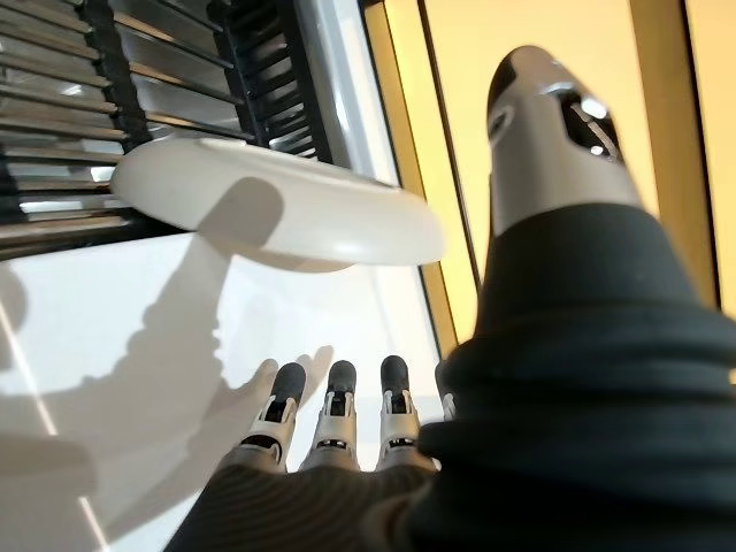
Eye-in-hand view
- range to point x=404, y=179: 41.3 centimeters
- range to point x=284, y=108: 30.1 centimeters
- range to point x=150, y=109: 23.6 centimeters
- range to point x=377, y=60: 37.9 centimeters
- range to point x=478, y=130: 40.9 centimeters
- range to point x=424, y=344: 36.4 centimeters
